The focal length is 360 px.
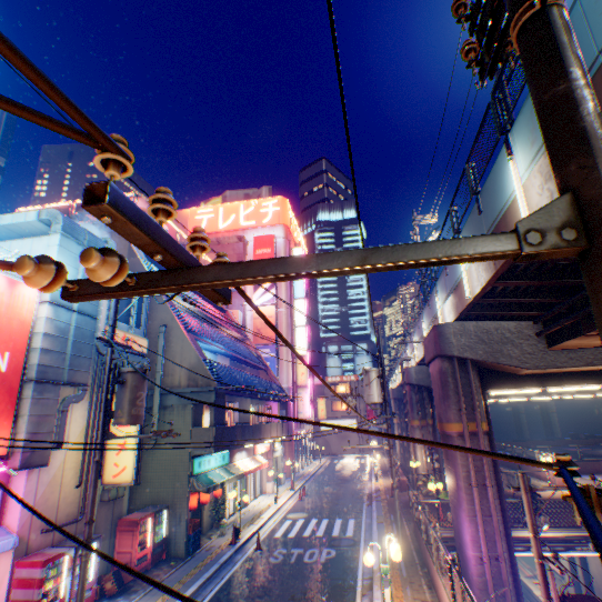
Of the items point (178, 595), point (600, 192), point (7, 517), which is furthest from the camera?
point (7, 517)

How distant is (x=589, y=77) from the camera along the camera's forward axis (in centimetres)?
558

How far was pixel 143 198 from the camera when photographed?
233ft

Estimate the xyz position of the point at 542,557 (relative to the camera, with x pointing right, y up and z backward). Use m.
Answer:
(5.91, -6.27, -8.27)

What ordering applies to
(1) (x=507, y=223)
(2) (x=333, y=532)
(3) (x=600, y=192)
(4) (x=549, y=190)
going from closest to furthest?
1. (3) (x=600, y=192)
2. (4) (x=549, y=190)
3. (1) (x=507, y=223)
4. (2) (x=333, y=532)

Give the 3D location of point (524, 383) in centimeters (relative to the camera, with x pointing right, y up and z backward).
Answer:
(980, -363, -1506)

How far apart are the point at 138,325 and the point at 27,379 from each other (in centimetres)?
610

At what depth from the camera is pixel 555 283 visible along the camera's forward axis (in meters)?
10.7

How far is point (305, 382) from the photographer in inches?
1566

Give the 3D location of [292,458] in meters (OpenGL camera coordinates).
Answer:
(-0.82, -16.34, -36.39)

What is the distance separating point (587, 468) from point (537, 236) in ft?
124

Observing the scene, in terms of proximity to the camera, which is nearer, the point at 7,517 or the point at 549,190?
the point at 549,190

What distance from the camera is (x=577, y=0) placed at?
5.71 metres

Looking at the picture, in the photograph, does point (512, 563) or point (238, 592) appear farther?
point (512, 563)

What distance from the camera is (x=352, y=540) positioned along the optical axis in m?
16.8

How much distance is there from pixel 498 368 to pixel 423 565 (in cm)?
834

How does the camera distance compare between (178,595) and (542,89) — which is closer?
(542,89)

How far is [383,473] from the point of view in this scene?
3447 centimetres

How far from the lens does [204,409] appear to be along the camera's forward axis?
20097 mm

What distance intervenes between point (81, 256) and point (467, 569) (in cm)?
1765

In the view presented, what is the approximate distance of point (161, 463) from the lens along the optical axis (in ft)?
55.5

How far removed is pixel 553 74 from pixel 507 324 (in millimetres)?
15294

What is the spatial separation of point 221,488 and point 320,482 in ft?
52.6
